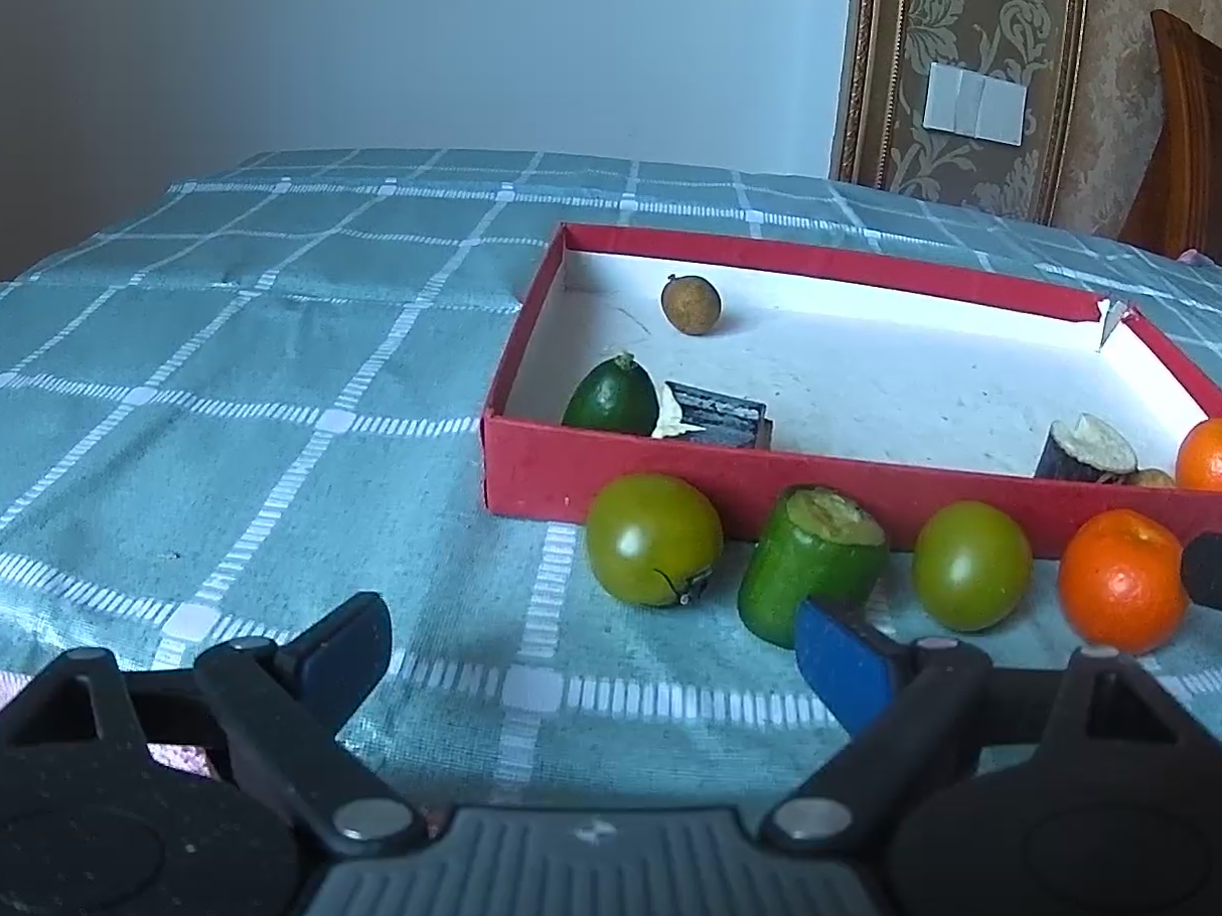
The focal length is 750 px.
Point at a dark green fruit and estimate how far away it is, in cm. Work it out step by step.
Pixel: (614, 396)
Endpoints: (576, 387), (658, 397)
Size in the image = √((658 − 576)² + (397 − 387)²) = 83 px
Physical size ≈ 2.4 cm
Distance = focal length × physical size / size in the image = 750 × 2.4 / 83 = 21.7 cm
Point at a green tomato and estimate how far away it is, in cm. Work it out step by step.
Pixel: (654, 540)
Endpoints: (585, 540), (724, 540)
Size in the image = 724 − 585 = 139 px
Physical size ≈ 3.4 cm
Distance = focal length × physical size / size in the image = 750 × 3.4 / 139 = 18.3 cm
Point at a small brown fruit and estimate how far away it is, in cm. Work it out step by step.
Pixel: (690, 303)
Endpoints: (660, 305), (722, 305)
Size in the image = 722 − 660 = 62 px
Physical size ≈ 2.6 cm
Distance = focal length × physical size / size in the image = 750 × 2.6 / 62 = 31.5 cm
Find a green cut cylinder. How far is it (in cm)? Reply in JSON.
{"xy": [810, 565], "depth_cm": 16.9}
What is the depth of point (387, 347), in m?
0.30
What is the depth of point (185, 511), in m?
0.20
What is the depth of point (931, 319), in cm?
35.3
